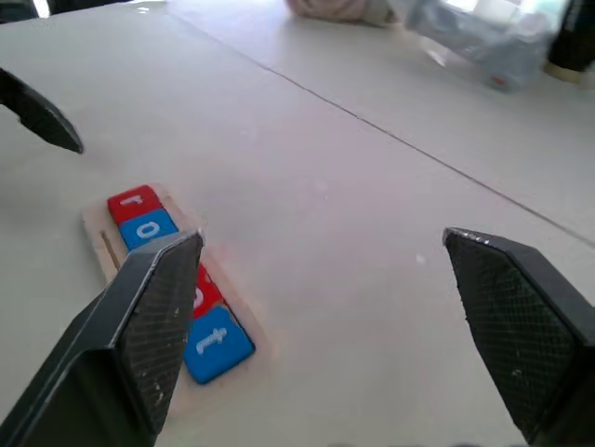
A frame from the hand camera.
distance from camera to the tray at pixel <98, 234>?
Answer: 0.257 metres
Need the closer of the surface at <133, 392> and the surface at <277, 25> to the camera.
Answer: the surface at <133, 392>
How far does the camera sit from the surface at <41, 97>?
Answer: 0.246 metres
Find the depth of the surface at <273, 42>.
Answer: 0.521 metres
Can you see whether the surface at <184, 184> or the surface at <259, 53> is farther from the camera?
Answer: the surface at <259, 53>
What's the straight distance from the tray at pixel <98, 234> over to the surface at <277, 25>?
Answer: 0.461 metres
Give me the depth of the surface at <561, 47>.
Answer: 0.431 metres
